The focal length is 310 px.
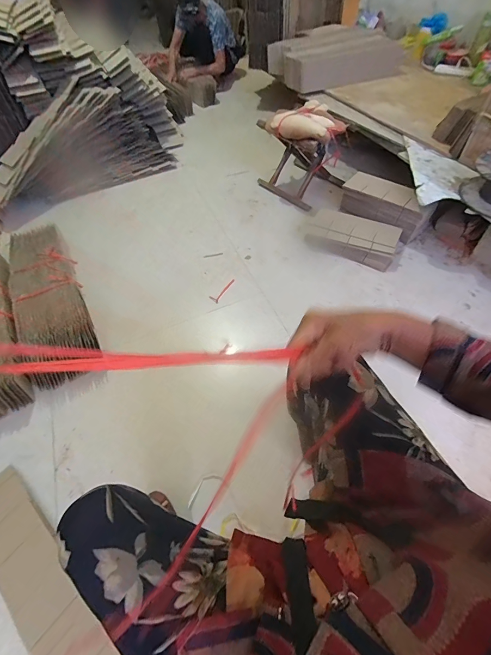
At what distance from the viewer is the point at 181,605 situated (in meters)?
0.34

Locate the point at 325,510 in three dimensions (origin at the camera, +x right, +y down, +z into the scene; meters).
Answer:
(0.105, 0.241, 0.411)

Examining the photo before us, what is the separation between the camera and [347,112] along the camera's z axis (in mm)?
1471

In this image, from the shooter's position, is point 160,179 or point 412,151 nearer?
point 412,151

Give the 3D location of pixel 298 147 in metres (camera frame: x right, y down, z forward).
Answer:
(0.218, -0.747, 1.294)

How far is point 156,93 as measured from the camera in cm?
166.8

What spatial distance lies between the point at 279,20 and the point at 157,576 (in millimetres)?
2280

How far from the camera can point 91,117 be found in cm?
148.0

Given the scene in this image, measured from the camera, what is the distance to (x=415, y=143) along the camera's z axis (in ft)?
4.05

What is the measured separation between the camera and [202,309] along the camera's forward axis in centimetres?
114.1

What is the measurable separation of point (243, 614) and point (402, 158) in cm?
146.8

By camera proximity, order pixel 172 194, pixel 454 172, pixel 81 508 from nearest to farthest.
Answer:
pixel 81 508 → pixel 454 172 → pixel 172 194

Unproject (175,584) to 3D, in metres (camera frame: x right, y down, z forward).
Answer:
(-0.080, 0.293, 0.354)

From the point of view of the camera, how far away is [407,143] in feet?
4.07

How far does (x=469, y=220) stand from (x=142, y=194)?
56.23 inches

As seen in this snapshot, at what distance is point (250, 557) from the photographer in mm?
403

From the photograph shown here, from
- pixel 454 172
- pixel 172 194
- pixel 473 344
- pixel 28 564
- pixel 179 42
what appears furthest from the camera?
pixel 179 42

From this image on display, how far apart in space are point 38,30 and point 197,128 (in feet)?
2.76

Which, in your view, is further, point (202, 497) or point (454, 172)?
point (454, 172)

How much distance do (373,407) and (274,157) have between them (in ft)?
5.30

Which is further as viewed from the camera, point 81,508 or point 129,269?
point 129,269

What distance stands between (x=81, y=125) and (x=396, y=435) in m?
1.80

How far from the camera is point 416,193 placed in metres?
1.11
